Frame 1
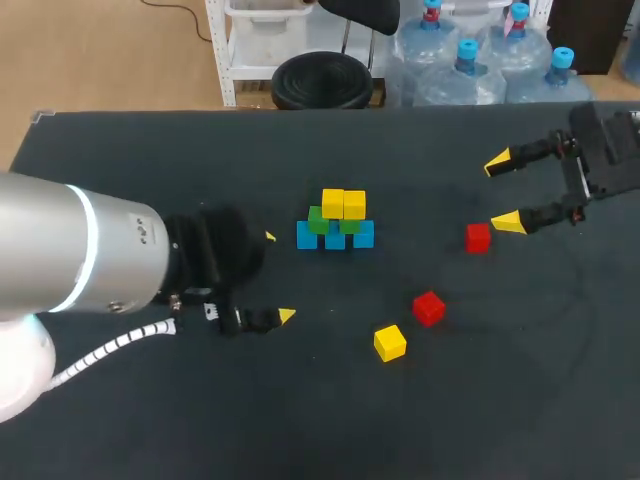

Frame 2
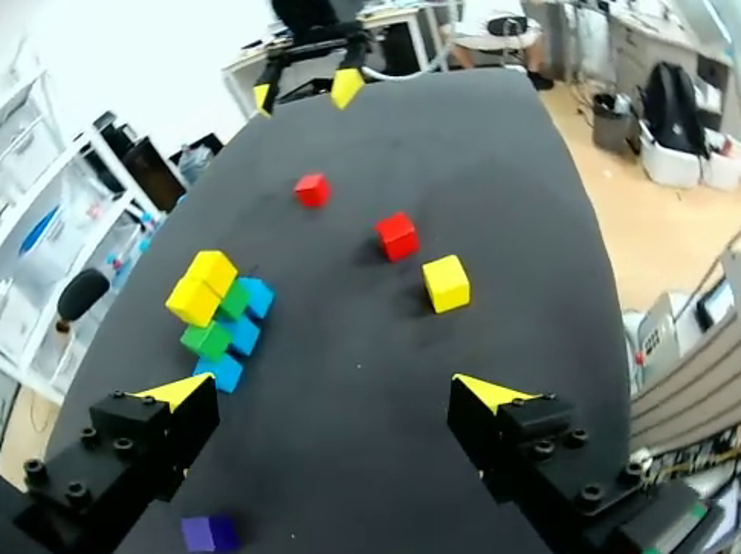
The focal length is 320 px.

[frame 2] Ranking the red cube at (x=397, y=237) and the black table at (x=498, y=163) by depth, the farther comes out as the black table.
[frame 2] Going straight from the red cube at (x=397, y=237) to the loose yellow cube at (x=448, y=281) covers seventy-one millimetres.
